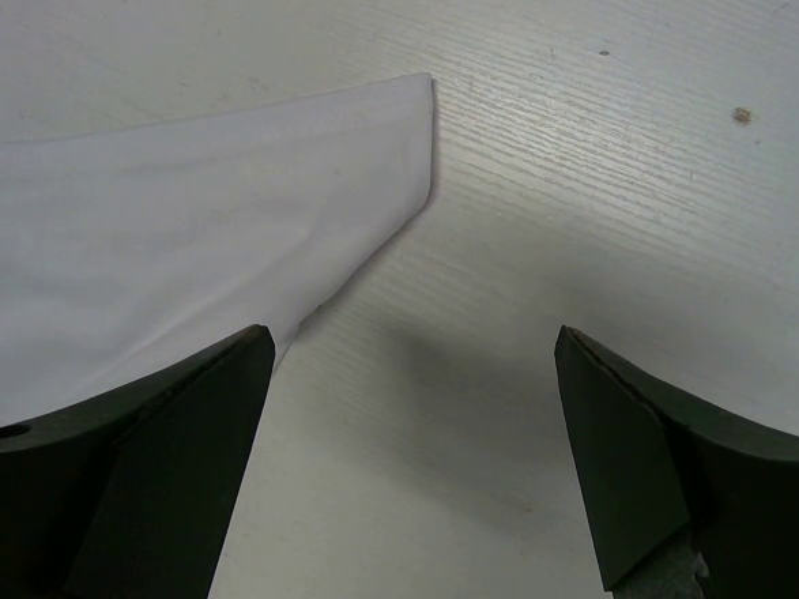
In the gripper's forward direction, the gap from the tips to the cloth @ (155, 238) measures 9.2 cm.
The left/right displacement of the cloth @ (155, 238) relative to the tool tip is 12.8 cm left.
